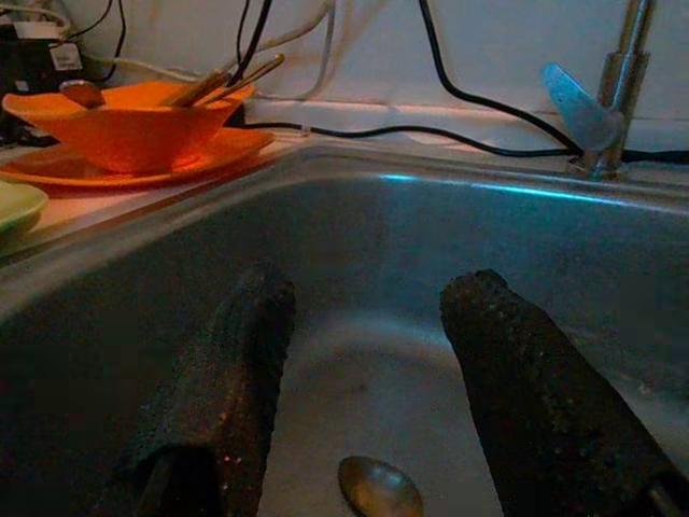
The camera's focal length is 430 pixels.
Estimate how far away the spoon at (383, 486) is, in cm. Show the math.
Real size ≈ 5.3 cm
Edges: (339, 486), (416, 486)
Size in the image = 416 − 339 = 77 px
Depth = focal length × real size / size in the image = 430 × 5.3 / 77 = 29.6 cm
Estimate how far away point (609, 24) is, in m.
0.327
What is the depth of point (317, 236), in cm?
37.1
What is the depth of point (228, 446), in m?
0.059
